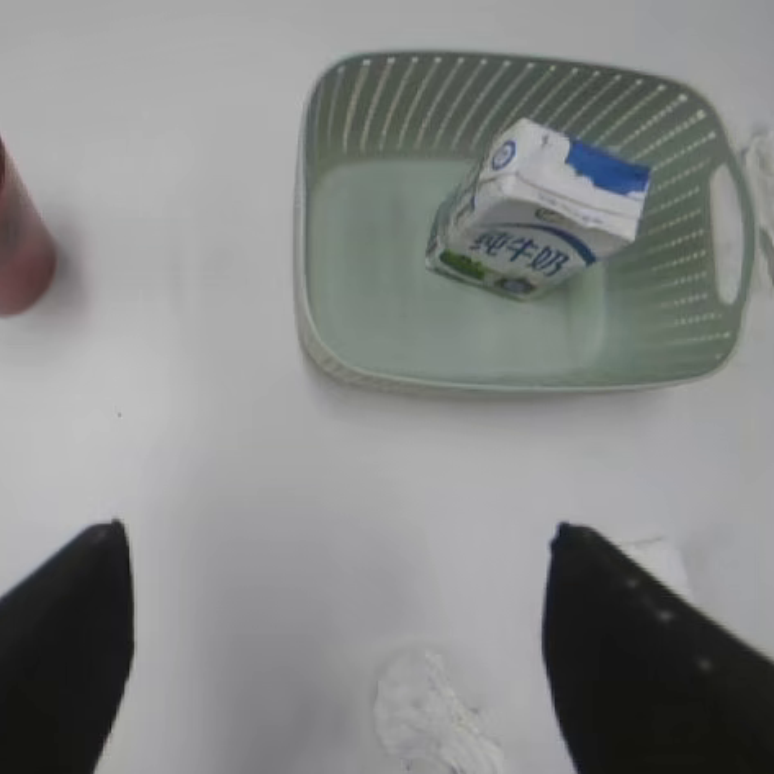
Relative to the gripper's current aim, how far over and up or down is the milk at (534, 215)? [cm] Digits only. Count right and down as positive. 9.1, -1.1
Which way, and how far, should the hand shift sideways to be centered on the basket at (354, 180)? [cm] Digits only. Use signs: + is right. 1.2
If the end effector travels 60 cm straight along where it's pointed, does it stop short of the milk at (534, 215)? (yes/no) No
From the fingertips, how far forward (along the gripper axis) is the basket at (354, 180)? [cm] Digits only. 36.8
